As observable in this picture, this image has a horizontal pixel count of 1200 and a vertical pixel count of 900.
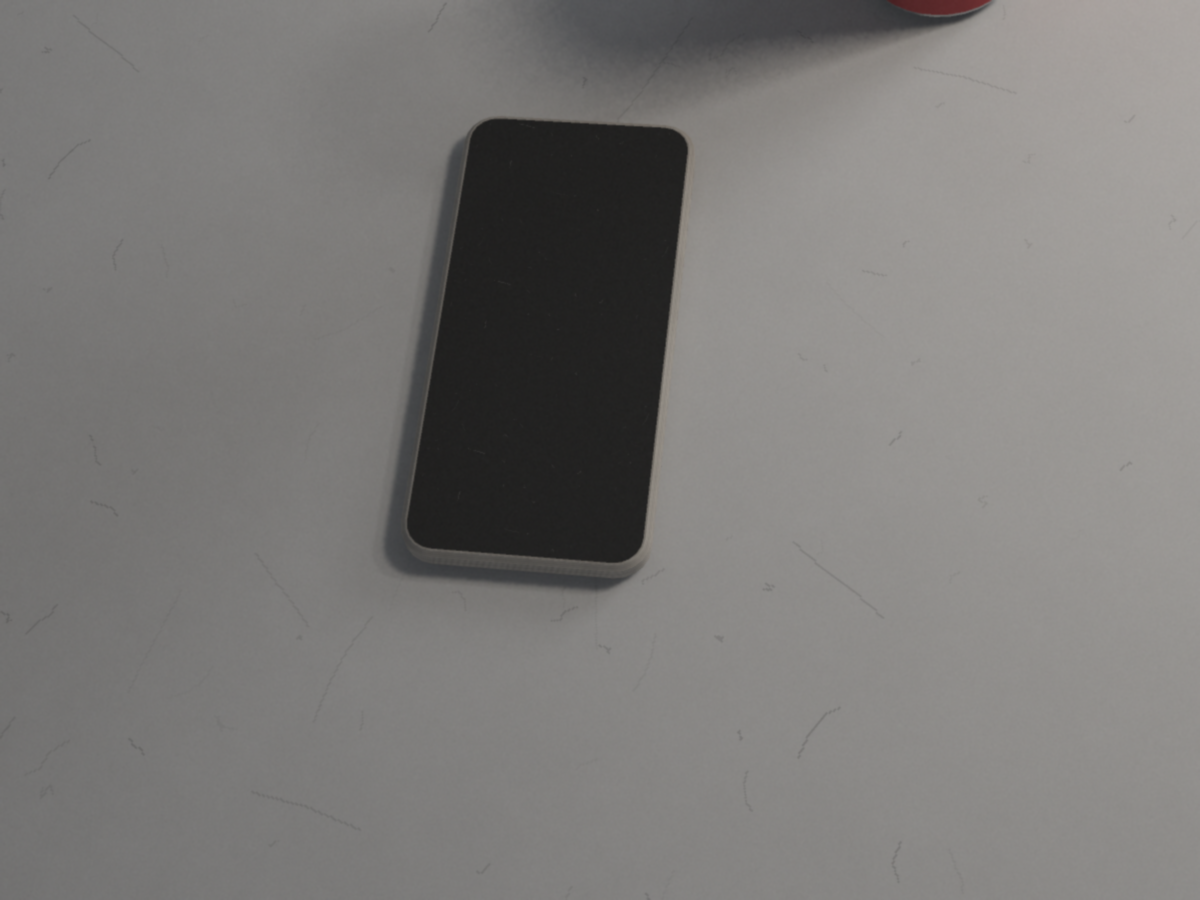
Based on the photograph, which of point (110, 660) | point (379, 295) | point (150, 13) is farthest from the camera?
point (150, 13)

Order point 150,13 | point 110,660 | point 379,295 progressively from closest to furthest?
point 110,660 → point 379,295 → point 150,13

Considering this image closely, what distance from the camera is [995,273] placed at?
62.0 centimetres

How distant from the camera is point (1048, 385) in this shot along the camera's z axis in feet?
1.979

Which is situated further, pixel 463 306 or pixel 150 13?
pixel 150 13

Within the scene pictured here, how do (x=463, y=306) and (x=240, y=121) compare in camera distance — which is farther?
(x=240, y=121)

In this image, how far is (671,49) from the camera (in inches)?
26.07

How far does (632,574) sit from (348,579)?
0.266 ft

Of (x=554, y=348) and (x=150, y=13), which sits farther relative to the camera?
(x=150, y=13)

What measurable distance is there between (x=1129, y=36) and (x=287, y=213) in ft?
0.879

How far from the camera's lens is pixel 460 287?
2.040 feet

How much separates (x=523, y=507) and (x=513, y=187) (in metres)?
0.106

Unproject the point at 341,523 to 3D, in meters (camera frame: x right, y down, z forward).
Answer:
(-0.074, 0.021, 0.601)

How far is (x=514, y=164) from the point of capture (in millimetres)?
639

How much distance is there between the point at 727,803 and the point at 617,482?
0.315 feet

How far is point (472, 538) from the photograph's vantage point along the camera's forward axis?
58.7 centimetres

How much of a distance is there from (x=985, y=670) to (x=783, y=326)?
0.120 m

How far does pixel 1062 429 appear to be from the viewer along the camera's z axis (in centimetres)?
59.7

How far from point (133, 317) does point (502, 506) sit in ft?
0.443

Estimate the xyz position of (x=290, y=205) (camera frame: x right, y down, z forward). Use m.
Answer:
(-0.096, -0.076, 0.648)

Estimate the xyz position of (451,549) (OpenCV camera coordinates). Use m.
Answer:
(-0.042, 0.028, 0.586)

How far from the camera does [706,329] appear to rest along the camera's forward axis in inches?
24.38

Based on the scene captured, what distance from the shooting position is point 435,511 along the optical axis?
59.2 cm
